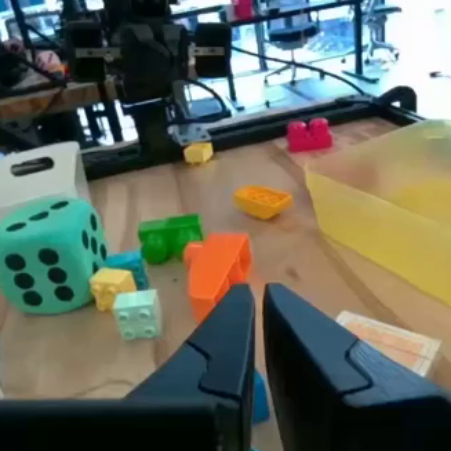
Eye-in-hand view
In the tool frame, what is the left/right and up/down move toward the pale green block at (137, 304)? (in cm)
left 7.5, down 11.3
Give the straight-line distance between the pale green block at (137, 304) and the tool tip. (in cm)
24.3
